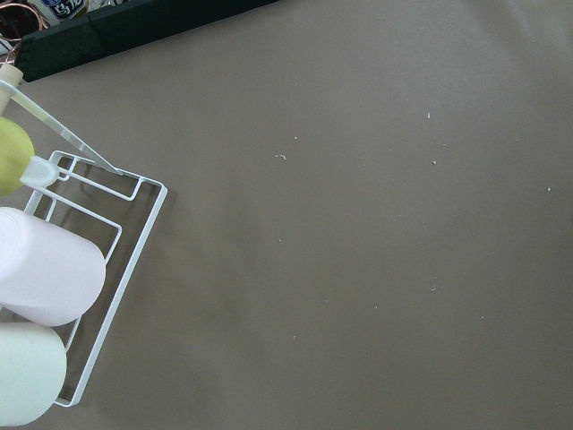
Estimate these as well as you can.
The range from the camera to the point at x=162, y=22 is 19 in.
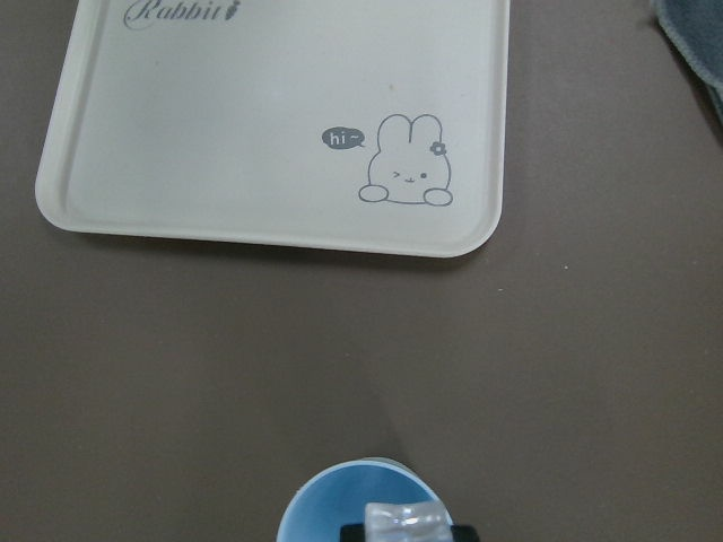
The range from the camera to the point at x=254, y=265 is 13 in.
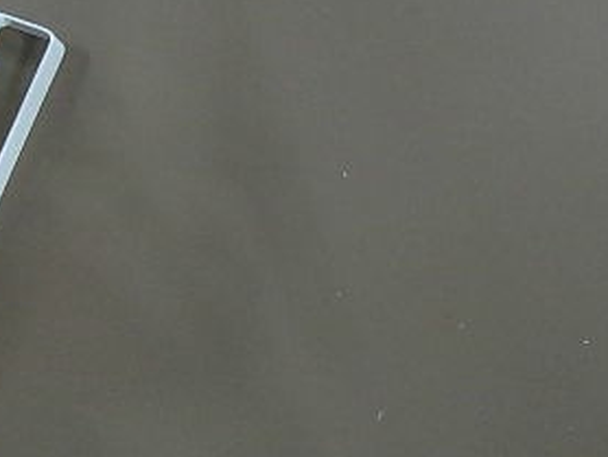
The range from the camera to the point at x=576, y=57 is 16 in.
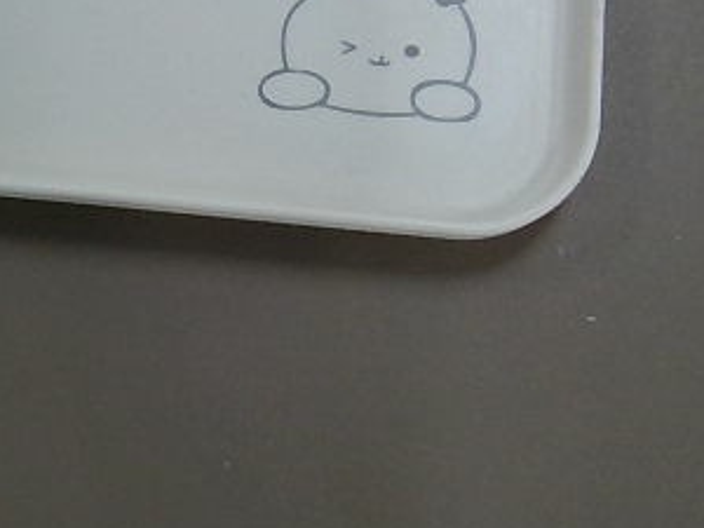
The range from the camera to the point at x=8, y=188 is 11 in.
